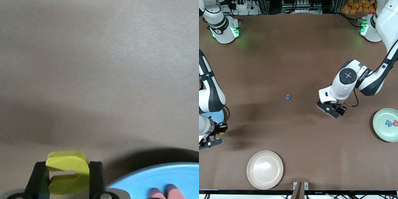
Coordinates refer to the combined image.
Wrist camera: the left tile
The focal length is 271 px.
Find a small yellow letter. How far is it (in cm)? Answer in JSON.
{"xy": [67, 163], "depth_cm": 14.6}
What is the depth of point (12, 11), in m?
0.202
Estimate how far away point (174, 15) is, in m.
0.205
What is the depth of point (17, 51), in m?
0.207
